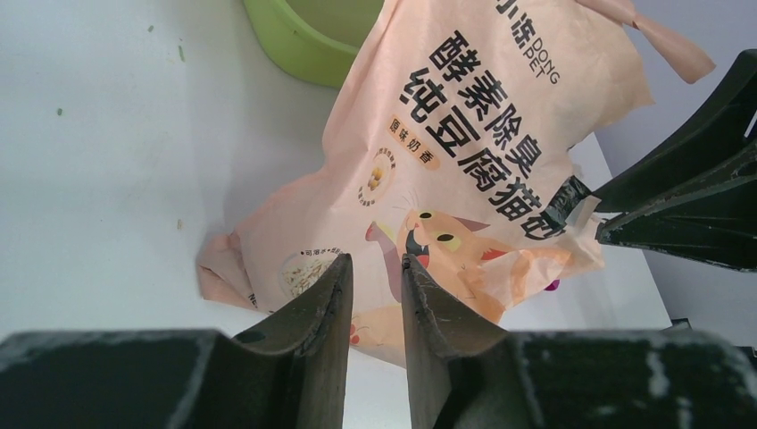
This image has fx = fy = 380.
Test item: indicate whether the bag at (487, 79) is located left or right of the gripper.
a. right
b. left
a
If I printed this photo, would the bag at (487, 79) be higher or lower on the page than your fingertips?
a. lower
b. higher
b
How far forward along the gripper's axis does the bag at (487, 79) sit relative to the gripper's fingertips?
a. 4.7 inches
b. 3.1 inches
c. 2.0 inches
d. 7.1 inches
a
